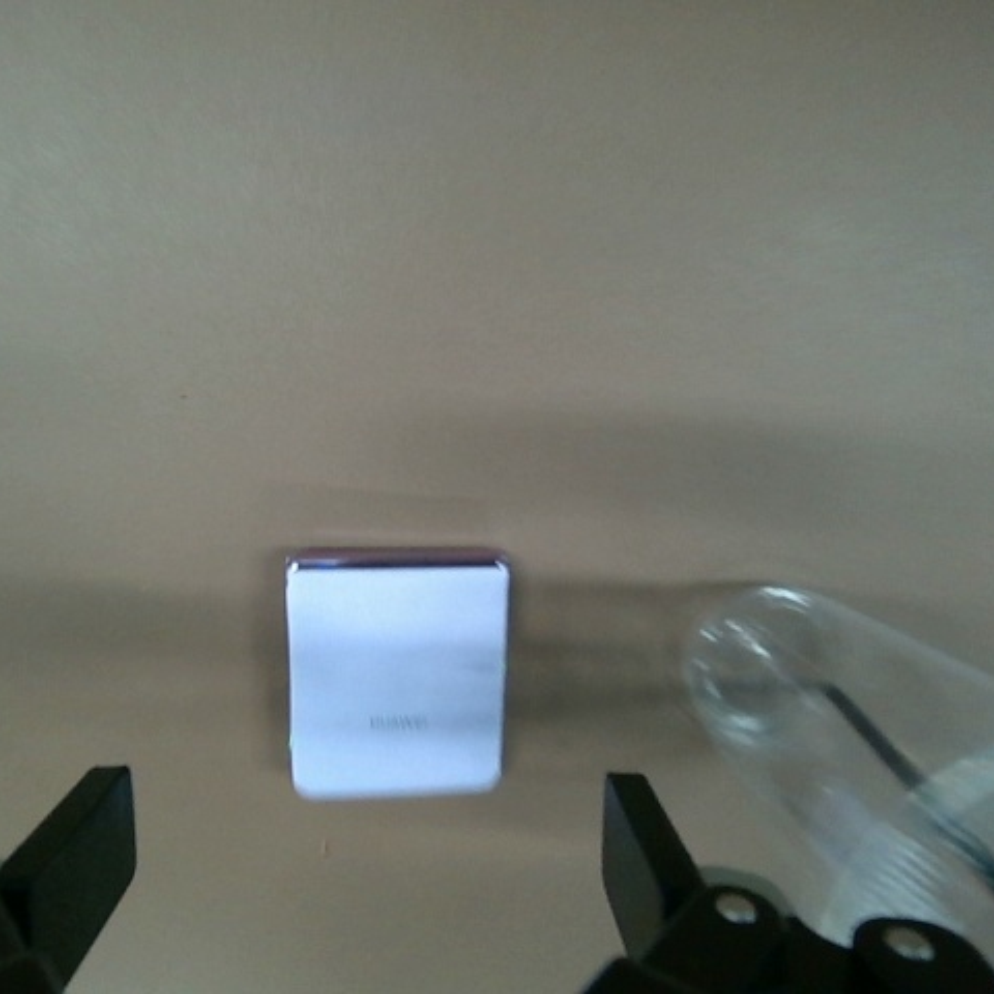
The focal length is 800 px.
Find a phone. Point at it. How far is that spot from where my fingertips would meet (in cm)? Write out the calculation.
Where the fingertips would meet: at (377, 792), depth ≈ 16.4 cm
Phone: at (398, 671), depth ≈ 27.6 cm
Ahead = object depth - fingertip depth = 27.6 - 16.4 = 11.2 cm
Right of the fingertips ≈ 0.0 cm
Down from the fingertips ≈ -0.1 cm
Total distance = √(ahead² + right² + down²) = √(11.2² + 0.0² + (-0.1)²) = 11.2 cm
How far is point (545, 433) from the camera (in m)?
0.272
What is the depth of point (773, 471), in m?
0.278
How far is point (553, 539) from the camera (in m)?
0.281
